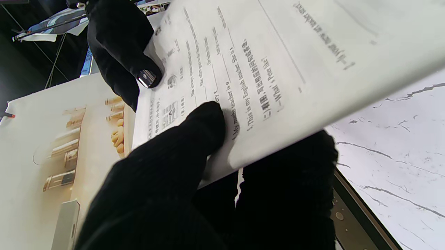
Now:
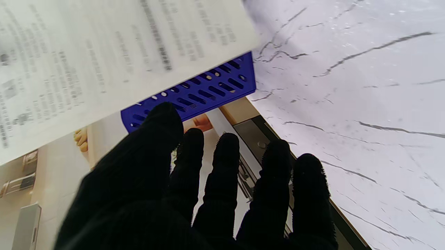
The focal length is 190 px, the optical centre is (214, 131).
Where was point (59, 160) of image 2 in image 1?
[97, 159]
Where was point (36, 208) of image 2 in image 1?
[75, 204]
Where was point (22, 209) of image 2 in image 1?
[63, 204]
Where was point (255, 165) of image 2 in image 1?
hidden
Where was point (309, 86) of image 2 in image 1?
[378, 109]
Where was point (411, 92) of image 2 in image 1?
out of view
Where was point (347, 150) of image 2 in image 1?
[422, 184]
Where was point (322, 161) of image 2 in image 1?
[384, 190]
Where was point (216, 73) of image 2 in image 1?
hidden
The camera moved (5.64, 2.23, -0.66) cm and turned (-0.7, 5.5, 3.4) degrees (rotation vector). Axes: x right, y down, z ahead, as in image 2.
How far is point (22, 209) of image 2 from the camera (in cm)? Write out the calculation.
In image 1: (63, 204)
Lens distortion: too large to triangulate
Depth ≈ 57.6 cm
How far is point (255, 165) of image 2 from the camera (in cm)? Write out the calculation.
In image 1: hidden, so can't triangulate
Depth ≈ 58.3 cm
